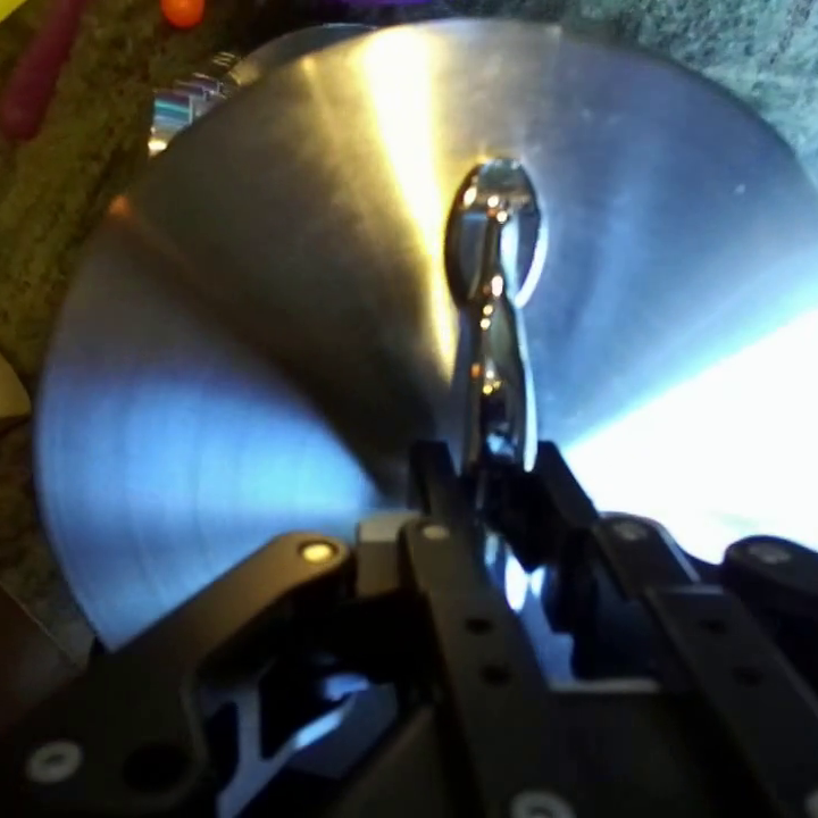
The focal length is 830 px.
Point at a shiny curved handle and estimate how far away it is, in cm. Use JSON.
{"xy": [497, 228], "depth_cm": 15.9}
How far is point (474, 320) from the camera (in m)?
0.160
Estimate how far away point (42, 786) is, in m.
0.079
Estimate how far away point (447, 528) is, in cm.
12.8
